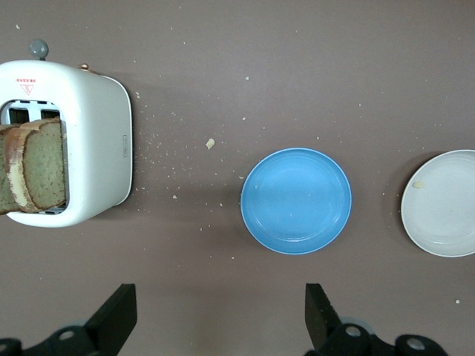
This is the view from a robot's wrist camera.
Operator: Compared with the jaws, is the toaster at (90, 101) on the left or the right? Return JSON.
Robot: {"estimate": "left"}
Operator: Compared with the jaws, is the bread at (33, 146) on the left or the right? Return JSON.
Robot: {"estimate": "left"}
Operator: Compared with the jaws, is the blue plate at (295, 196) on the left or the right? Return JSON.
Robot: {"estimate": "right"}
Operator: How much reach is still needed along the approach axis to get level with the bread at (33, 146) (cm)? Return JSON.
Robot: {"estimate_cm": 16.6}
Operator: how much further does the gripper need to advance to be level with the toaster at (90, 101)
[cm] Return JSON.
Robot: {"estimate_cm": 23.0}
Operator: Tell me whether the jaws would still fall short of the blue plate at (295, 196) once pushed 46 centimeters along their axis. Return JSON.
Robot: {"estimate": false}
